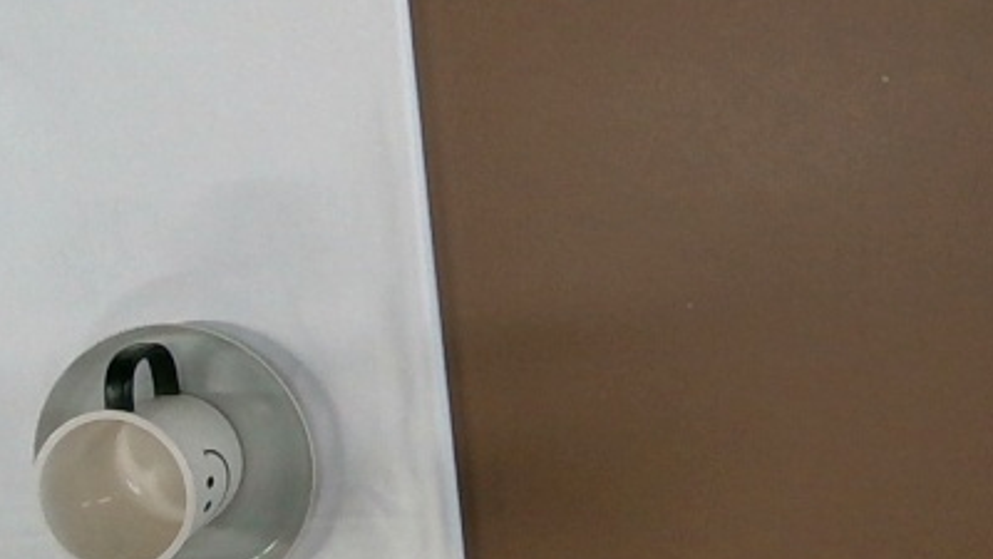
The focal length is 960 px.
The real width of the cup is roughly 4 inches.
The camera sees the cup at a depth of 23 inches.
